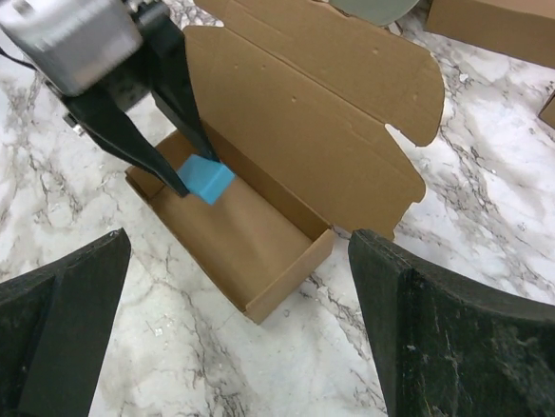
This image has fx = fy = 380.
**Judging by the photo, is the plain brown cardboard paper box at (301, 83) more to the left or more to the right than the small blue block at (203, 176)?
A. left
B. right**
B

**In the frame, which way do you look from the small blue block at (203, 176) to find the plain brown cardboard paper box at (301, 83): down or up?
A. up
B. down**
A

